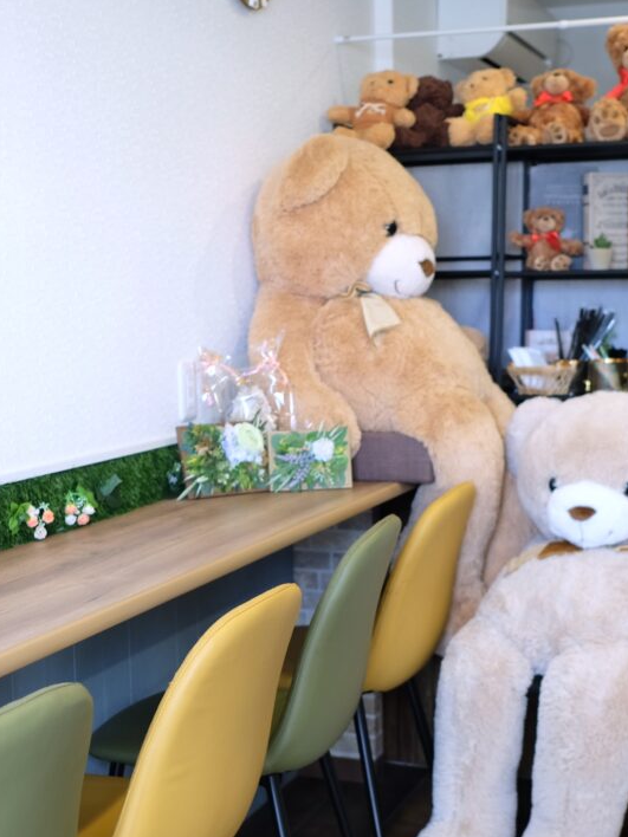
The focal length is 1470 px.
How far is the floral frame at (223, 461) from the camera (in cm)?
318.0
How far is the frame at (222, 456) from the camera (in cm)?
318.0
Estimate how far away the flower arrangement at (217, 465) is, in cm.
318.0
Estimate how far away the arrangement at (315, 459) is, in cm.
324.5
